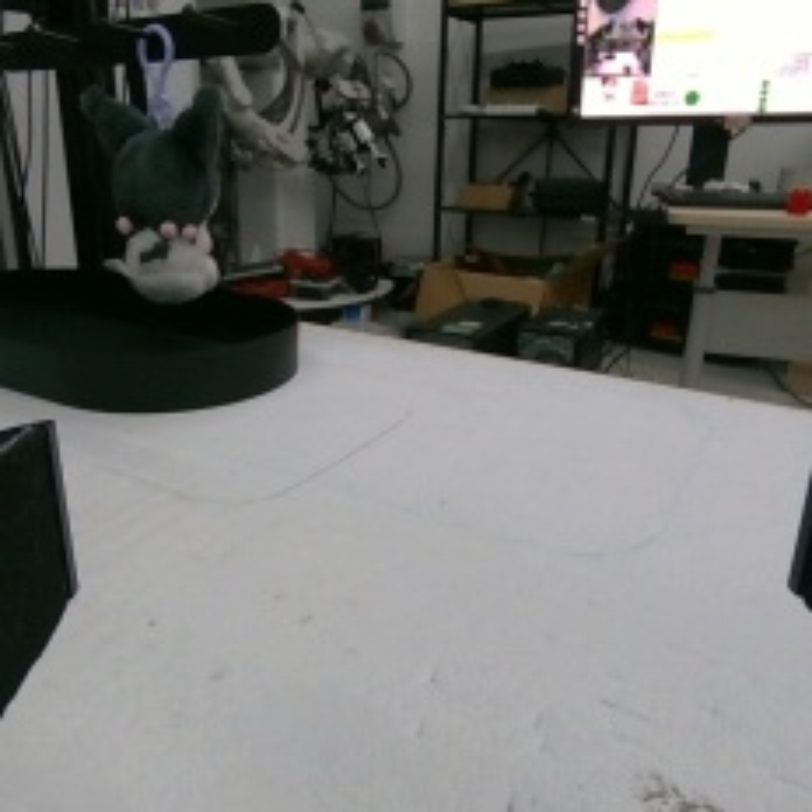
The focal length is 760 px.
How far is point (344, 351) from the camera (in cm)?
48.6
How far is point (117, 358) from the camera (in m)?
0.377
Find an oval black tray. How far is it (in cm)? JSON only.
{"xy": [33, 320], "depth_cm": 55.9}
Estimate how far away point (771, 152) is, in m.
2.699
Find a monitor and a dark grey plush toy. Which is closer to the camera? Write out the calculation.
Monitor: at (789, 61), depth ≈ 145.5 cm
Dark grey plush toy: at (166, 159), depth ≈ 44.5 cm
Compare the depths: 44.5 < 145.5
Closer: dark grey plush toy
